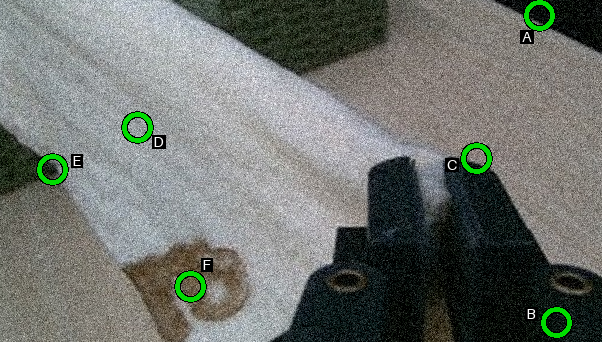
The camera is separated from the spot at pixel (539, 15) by 1348 millimetres.
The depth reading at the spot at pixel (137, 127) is 146 millimetres.
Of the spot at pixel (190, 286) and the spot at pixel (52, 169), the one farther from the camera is the spot at pixel (52, 169).
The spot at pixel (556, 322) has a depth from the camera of 57 millimetres.
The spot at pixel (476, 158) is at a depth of 349 millimetres.
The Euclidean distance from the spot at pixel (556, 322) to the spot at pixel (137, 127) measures 119 millimetres.
